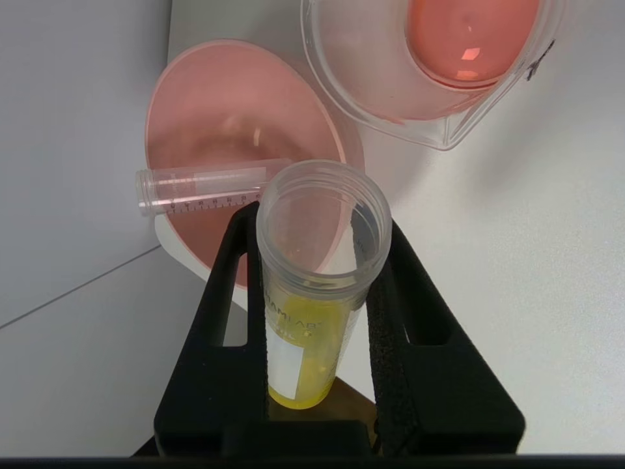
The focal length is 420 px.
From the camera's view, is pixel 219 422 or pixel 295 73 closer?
pixel 219 422

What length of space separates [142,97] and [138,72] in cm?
2.1

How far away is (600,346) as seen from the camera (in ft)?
0.842

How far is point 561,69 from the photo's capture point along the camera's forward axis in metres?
0.215

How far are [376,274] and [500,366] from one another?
0.237 m

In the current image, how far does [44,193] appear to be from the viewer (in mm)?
297

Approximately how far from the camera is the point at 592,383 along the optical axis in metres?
0.267

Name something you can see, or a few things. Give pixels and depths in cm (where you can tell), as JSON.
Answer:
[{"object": "pink bowl", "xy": [227, 117], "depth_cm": 29.1}, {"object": "beaker", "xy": [430, 71]}, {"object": "empty clear tube", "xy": [201, 189]}]

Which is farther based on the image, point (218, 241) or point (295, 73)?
point (218, 241)

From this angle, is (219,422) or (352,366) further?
(352,366)

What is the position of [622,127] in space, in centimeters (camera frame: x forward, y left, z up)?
(21.3, -14.7, 5.1)

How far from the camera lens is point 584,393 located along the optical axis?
0.892ft

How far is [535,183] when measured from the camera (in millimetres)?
241

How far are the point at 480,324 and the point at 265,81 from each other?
0.212m

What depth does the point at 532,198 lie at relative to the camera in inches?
9.64

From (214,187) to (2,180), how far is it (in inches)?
5.72

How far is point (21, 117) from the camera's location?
0.254m

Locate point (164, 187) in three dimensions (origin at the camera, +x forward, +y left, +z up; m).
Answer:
(0.262, 0.095, 0.030)
